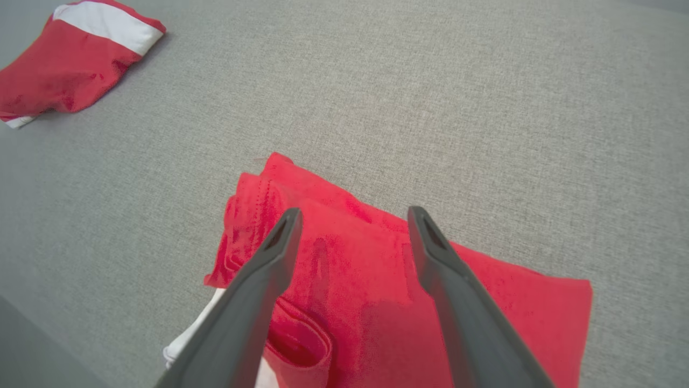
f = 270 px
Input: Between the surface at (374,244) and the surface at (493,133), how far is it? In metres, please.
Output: 0.125
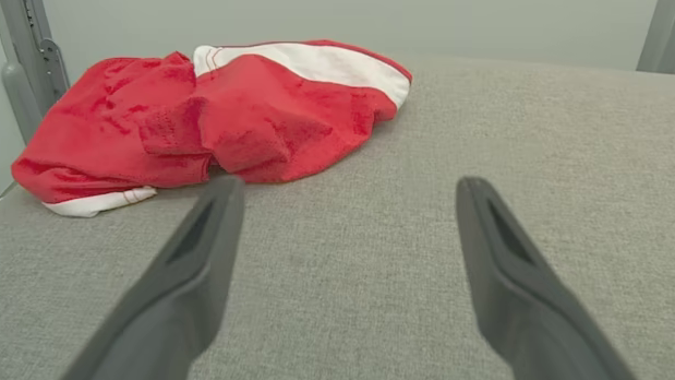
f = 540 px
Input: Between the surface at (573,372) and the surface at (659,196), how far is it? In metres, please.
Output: 0.300
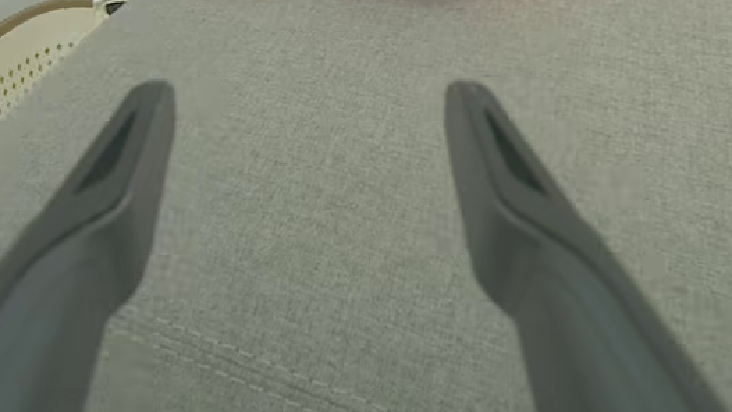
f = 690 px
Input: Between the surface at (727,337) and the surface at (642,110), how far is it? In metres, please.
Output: 0.096
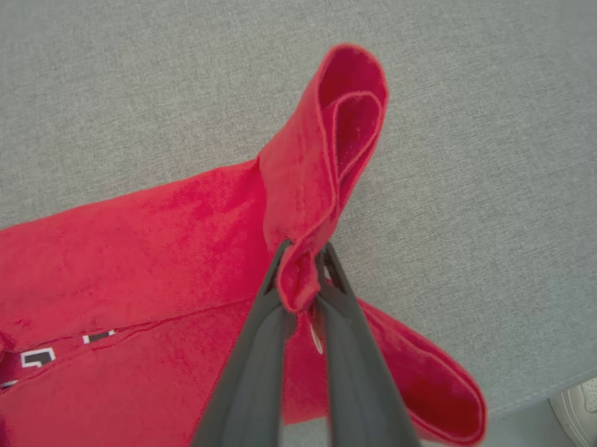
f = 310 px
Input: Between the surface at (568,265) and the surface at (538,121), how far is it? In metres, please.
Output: 0.093
